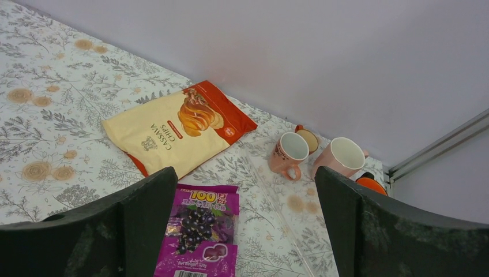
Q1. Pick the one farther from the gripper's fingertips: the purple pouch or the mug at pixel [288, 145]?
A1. the mug

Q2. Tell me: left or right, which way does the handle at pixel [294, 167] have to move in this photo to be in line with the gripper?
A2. left

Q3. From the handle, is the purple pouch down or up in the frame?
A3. down

